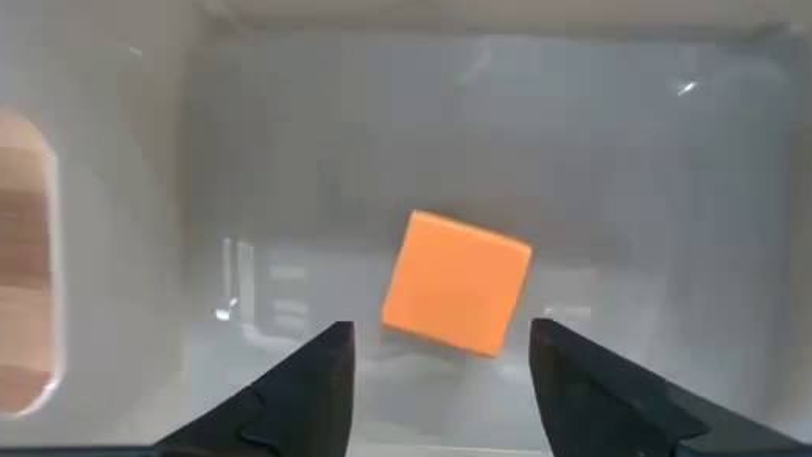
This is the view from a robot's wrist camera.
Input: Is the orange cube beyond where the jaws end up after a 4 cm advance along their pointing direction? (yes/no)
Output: No.
